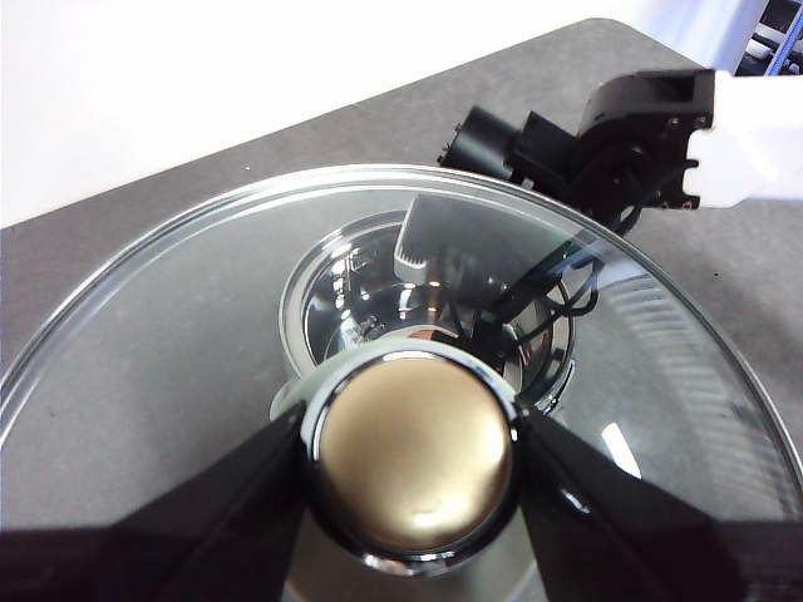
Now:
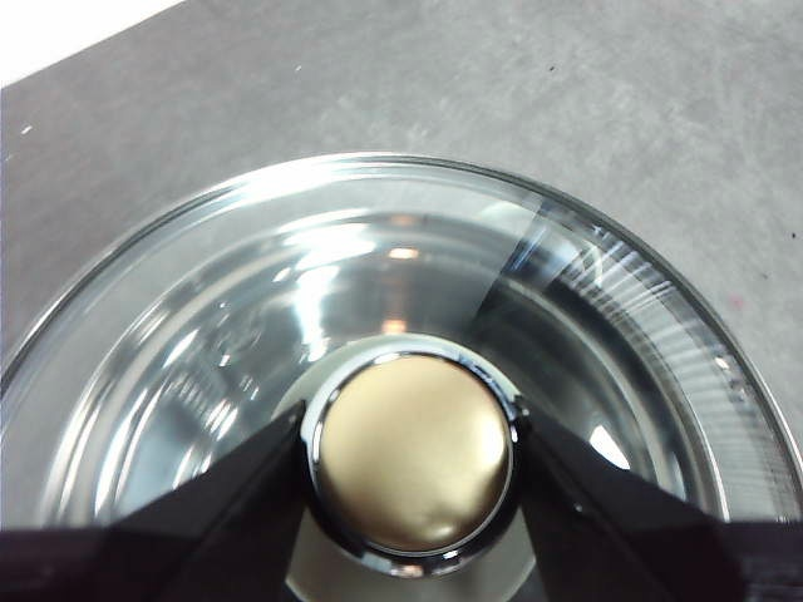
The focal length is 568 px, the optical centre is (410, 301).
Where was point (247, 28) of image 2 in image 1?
[379, 125]
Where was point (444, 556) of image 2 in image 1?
moved
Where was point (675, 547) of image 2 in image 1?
on the gripper
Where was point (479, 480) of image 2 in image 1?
moved
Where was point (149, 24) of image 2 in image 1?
[321, 118]
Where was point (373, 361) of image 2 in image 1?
moved
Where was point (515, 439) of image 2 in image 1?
moved
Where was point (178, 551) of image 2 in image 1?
on the gripper
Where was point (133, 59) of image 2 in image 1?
[310, 137]
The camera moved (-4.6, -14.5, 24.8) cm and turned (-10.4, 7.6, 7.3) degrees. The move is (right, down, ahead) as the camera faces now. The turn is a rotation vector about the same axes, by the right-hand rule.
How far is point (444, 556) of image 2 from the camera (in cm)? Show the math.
Match in image 1: it moved, so can't triangulate
Depth by eye ≈ 10.4 cm
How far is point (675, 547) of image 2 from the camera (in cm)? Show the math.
Match in image 1: it moves with the camera, so can't triangulate
Depth by eye ≈ 6.8 cm
